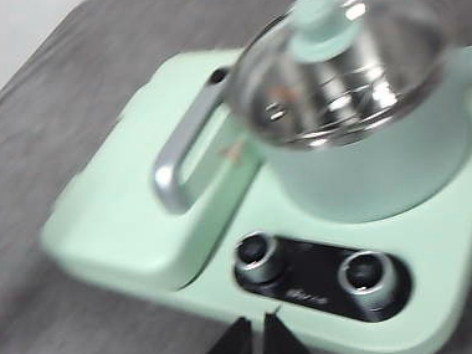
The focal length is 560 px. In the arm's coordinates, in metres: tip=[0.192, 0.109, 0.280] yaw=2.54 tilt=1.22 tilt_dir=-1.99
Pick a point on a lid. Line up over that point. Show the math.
Lid: at (344, 60)
Spot straight below the gripper: below the picture
Error right in the picture ~ 0.015 m
Error up in the picture ~ 0.279 m
Picture right, in the arm's axes = (cos(yaw), sin(yaw)) = (cos(2.54), sin(2.54)) = (-0.824, 0.566)
Picture up, in the arm's axes = (-sin(yaw), cos(yaw)) = (-0.566, -0.824)
Move = error right * picture right + error up * picture up = 0.015 * (-0.824, 0.566) + 0.279 * (-0.566, -0.824) = (-0.170, -0.221) m
Target = tip + move = (0.192, 0.109) + (-0.170, -0.221) = (0.022, -0.112) m
Length of the move = sqrt((-0.170)**2 + (-0.221)**2) = 0.279 m
Lined up before moving (within 0.02 m)? 0.279 >= 0.02, so no
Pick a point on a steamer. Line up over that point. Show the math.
Steamer: at (381, 159)
Spot straight below the gripper: below the picture
Error right in the picture ~ 0.019 m
Error up in the picture ~ 0.200 m
Picture right, in the arm's axes = (cos(yaw), sin(yaw)) = (cos(2.54), sin(2.54)) = (-0.824, 0.566)
Picture up, in the arm's axes = (-sin(yaw), cos(yaw)) = (-0.566, -0.824)
Move = error right * picture right + error up * picture up = 0.019 * (-0.824, 0.566) + 0.200 * (-0.566, -0.824) = (-0.129, -0.154) m
Target = tip + move = (0.192, 0.109) + (-0.129, -0.154) = (0.063, -0.045) m
Length of the move = sqrt((-0.129)**2 + (-0.154)**2) = 0.201 m
Lined up before moving (within 0.02 m)? 0.201 >= 0.02, so no
